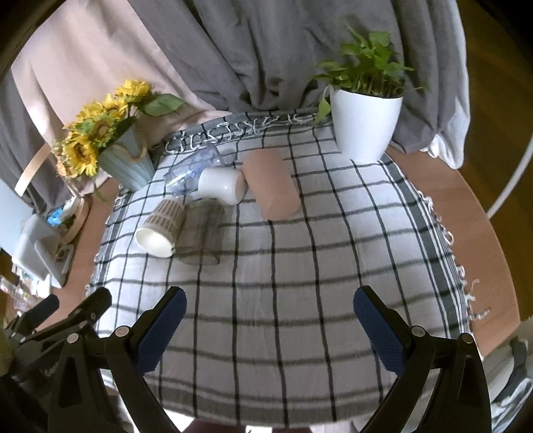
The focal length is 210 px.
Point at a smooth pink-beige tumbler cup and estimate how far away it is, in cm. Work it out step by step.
Position in the image: (265, 172)
Endpoints: (252, 192), (289, 175)
Size in the image = √((289 - 252)² + (192 - 175)²) = 41 px
Physical size ≈ 6.5 cm
Distance = focal length · physical size / size in the image = 210 · 6.5 / 41 = 33.3 cm
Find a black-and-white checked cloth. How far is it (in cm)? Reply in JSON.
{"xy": [269, 344], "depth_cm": 23.4}
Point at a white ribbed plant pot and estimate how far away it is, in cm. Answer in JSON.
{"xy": [365, 121], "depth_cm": 29.5}
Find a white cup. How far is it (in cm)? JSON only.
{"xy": [225, 184], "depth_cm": 32.8}
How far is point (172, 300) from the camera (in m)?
0.09
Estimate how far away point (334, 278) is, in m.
0.27
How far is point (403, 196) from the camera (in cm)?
31.8
